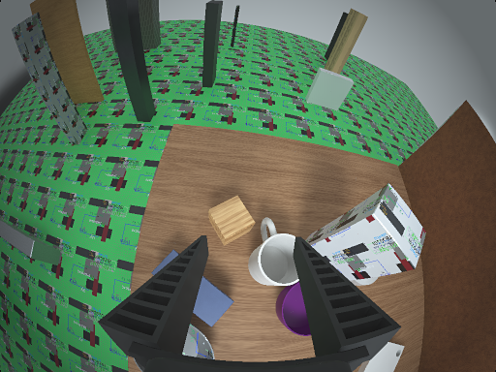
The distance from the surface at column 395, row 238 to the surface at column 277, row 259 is 21.8 cm.
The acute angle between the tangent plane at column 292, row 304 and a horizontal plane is 0 degrees.
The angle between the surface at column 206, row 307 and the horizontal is 0 degrees.
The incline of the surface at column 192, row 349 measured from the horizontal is 1 degree.
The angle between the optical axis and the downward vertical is 30 degrees.
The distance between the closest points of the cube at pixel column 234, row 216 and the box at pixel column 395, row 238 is 9.2 cm.
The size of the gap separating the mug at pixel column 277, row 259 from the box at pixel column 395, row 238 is 1.5 cm.
